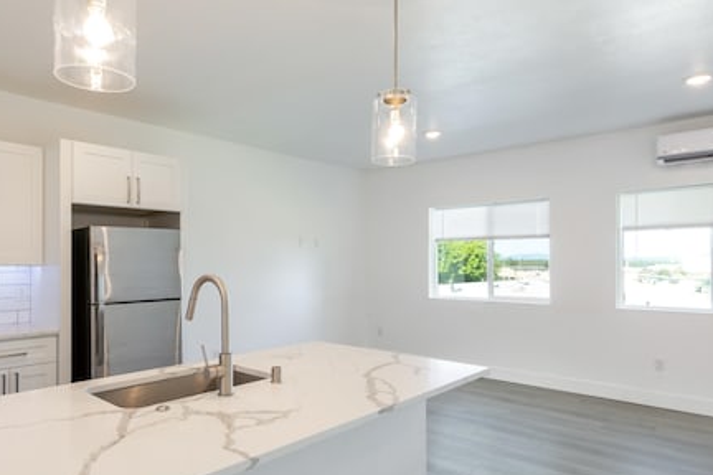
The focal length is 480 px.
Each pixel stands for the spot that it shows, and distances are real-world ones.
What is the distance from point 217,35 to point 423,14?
3.60ft

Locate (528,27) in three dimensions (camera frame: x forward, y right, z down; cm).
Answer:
(276, 89, -110)

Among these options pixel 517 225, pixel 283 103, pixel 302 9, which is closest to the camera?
pixel 302 9

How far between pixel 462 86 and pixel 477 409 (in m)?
2.74

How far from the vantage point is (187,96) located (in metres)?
3.56

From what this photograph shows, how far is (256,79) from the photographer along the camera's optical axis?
3.31 meters

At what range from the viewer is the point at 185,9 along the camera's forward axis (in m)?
2.38

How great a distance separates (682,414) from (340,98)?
3948mm

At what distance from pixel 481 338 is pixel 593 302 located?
120cm

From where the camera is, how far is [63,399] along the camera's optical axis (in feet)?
4.90

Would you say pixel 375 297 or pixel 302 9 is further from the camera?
pixel 375 297

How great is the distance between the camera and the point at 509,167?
557cm

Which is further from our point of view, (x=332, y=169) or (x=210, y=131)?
(x=332, y=169)

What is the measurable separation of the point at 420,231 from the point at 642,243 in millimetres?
2276

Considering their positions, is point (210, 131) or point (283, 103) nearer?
point (283, 103)

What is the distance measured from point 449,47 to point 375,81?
24.6 inches

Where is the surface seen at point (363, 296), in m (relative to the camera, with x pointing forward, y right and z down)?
(6.62, 0.07, 0.81)

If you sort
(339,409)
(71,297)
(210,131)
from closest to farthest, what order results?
(339,409) → (71,297) → (210,131)

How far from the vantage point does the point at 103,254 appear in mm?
3082

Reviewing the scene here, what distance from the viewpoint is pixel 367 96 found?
373cm

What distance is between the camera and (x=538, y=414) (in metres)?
4.30

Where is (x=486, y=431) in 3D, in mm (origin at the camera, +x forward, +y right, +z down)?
(3840, 996, 1526)

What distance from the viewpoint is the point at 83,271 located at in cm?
311
